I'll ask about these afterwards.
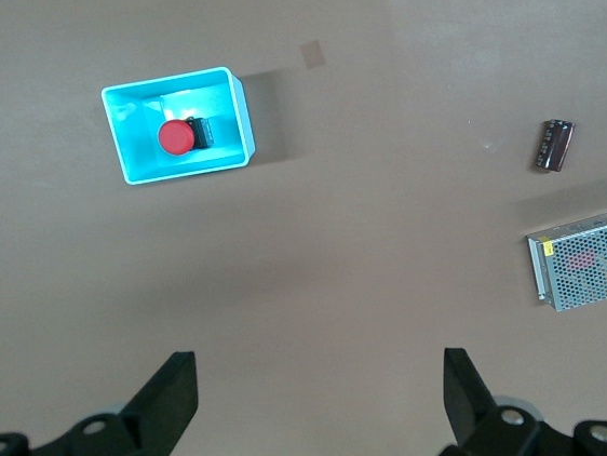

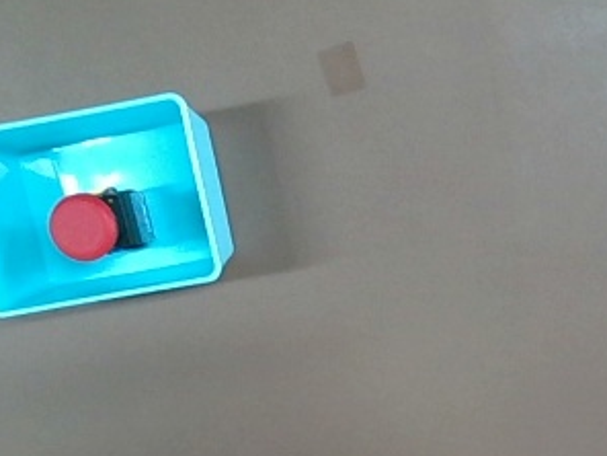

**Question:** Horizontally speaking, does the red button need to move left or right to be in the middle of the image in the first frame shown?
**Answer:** right

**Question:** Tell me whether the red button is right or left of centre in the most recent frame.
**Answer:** left

